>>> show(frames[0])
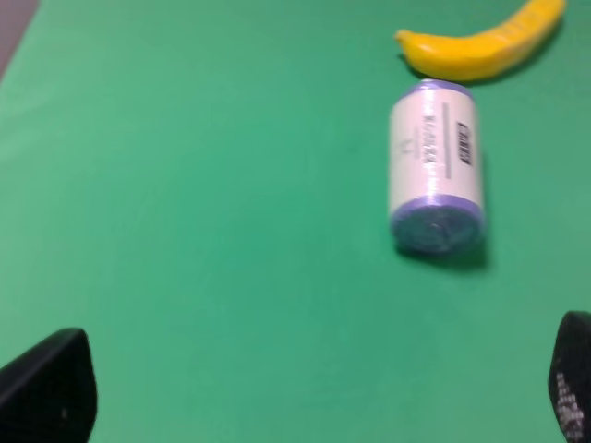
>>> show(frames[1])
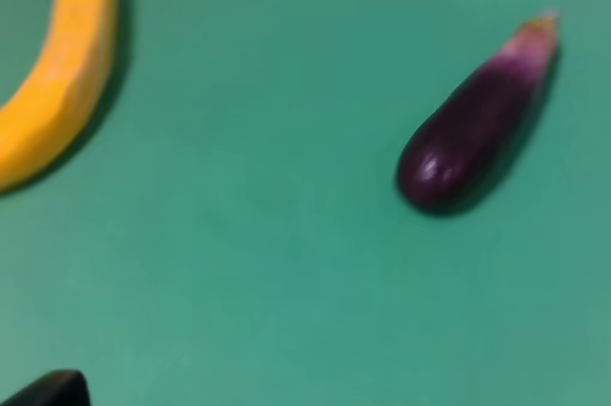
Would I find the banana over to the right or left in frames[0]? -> right
